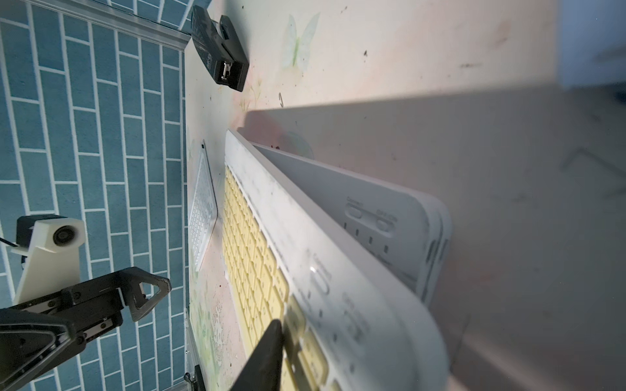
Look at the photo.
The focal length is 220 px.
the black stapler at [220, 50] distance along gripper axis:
19.3 cm
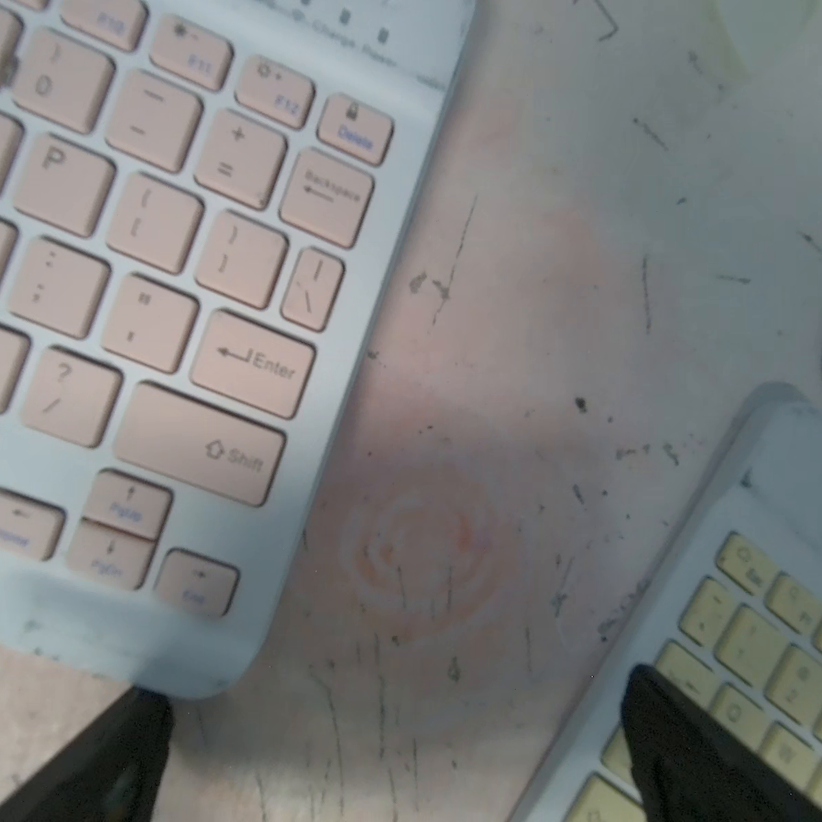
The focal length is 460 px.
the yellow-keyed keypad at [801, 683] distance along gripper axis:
1.5 cm
